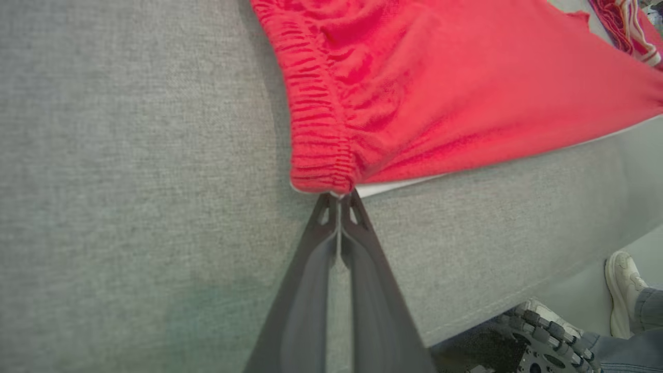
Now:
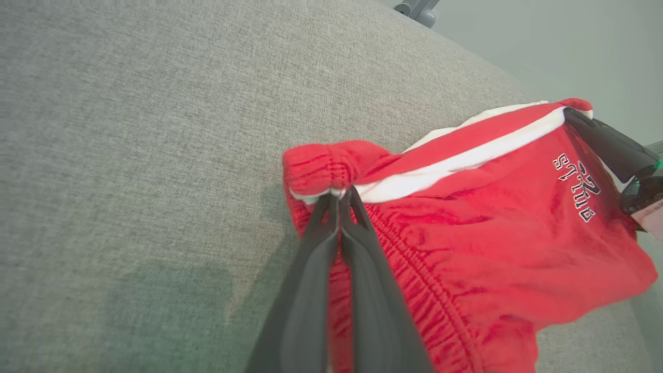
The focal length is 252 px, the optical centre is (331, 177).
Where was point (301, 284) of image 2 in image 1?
on the gripper
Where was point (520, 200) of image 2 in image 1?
out of view
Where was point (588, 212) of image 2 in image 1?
out of view
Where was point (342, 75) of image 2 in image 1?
out of view
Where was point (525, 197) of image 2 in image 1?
out of view
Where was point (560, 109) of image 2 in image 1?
out of view
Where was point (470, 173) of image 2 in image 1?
out of view
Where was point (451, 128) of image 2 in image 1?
out of view
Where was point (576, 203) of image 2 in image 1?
out of view
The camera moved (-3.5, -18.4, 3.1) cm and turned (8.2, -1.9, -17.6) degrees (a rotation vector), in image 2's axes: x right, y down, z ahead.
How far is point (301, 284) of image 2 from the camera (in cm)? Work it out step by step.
Same point in image 1: it moves with the camera, so can't triangulate
Depth ≈ 6.2 cm
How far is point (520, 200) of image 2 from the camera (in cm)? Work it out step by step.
Same point in image 1: out of view, so can't triangulate
Depth ≈ 17.4 cm
